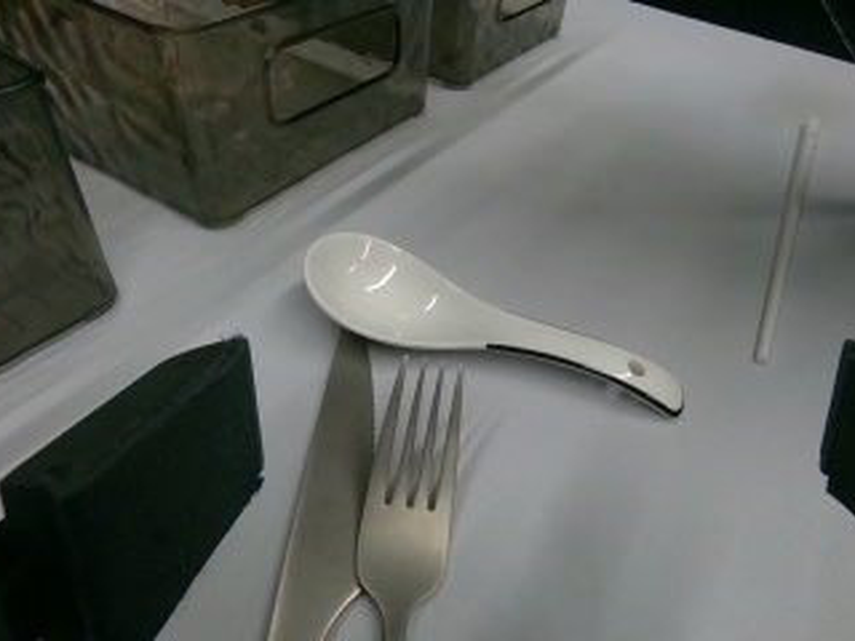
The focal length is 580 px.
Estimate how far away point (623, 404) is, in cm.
19.7
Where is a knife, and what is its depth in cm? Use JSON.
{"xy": [316, 588], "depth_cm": 14.1}
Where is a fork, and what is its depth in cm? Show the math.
Position in the image: (407, 508)
Edge pixels: (367, 495), (449, 507)
Size in the image = sqrt((449 - 367)^2 + (507 - 495)^2) = 83 px
Actual size: about 2.3 cm
Distance from the camera = focal length * actual size / size in the image = 580 * 2.3 / 83 = 16.1 cm
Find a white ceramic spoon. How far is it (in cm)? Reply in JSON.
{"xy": [380, 292], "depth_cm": 20.4}
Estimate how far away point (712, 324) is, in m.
0.233
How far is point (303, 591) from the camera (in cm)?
14.0
